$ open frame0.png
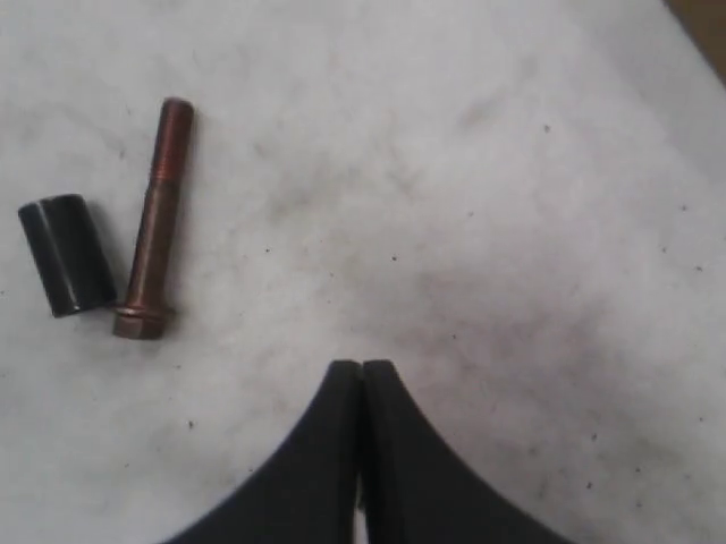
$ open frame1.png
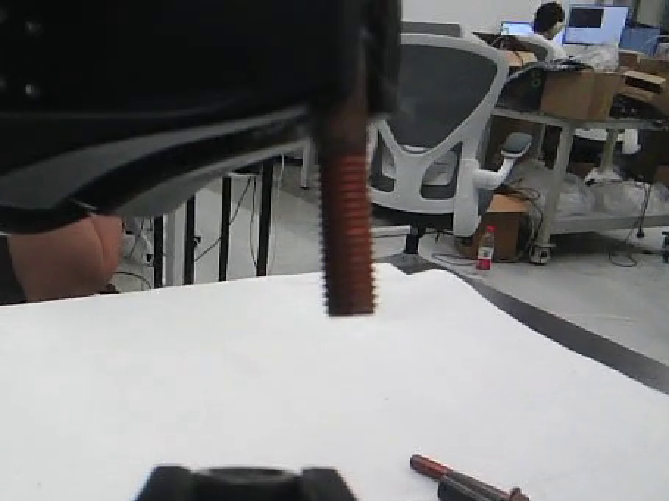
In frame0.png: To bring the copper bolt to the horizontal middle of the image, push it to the right.
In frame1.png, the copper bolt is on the right.
